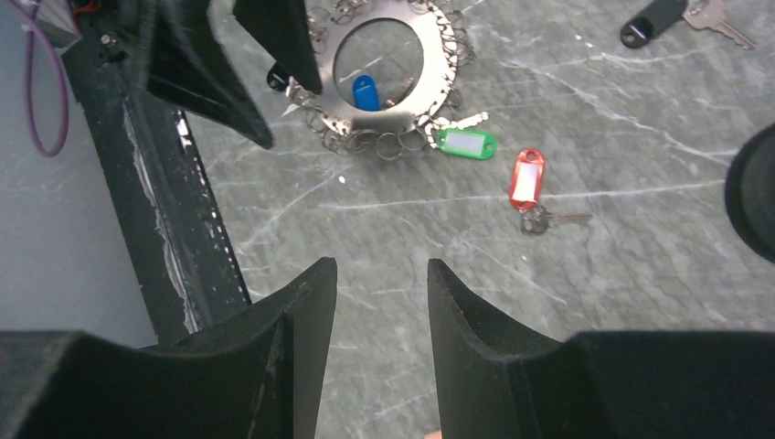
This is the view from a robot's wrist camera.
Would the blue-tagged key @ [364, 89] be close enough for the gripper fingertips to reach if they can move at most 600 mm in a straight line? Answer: Yes.
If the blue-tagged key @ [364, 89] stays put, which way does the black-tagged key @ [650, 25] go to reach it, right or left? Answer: Left.
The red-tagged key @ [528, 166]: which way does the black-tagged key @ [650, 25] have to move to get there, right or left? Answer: Left.
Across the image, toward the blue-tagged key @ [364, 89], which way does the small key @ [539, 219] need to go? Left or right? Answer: Left.
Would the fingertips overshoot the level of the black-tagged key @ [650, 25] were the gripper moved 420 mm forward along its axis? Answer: Yes.
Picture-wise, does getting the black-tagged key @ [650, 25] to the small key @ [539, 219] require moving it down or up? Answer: Down.
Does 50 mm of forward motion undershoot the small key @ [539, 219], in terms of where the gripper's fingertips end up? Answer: Yes.
